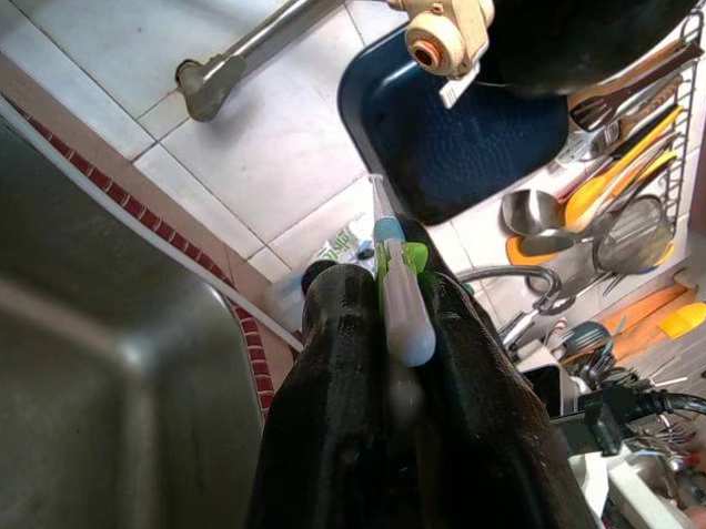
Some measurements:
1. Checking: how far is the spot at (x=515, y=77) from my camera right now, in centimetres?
41.6 centimetres
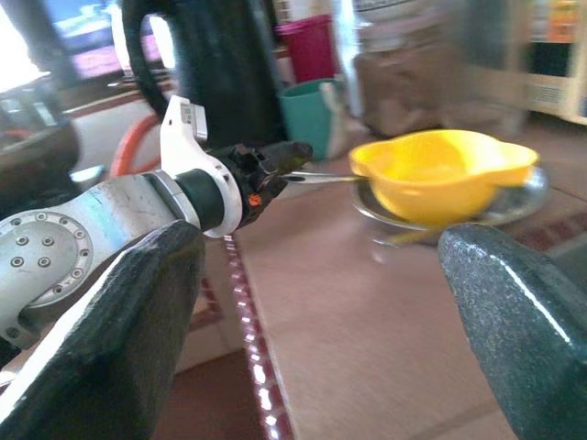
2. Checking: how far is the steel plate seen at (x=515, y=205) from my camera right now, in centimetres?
28.2 centimetres
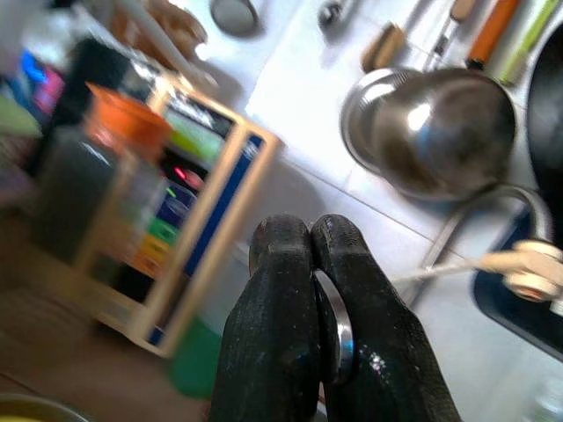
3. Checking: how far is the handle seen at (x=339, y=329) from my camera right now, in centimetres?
6.0 centimetres
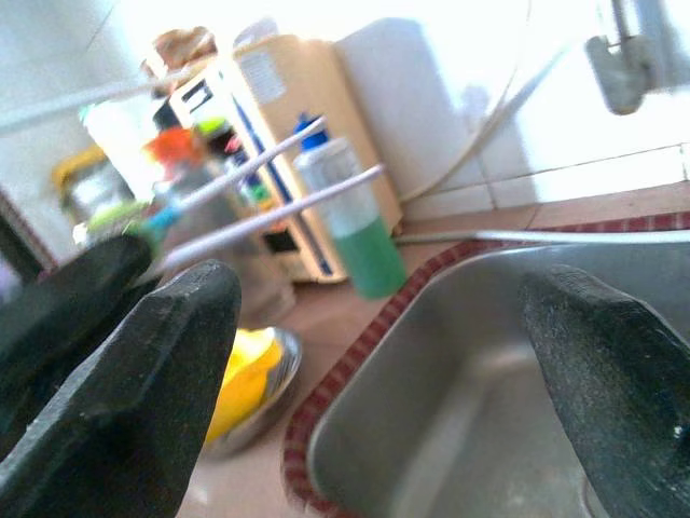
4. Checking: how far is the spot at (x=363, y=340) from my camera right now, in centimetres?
42.2 centimetres
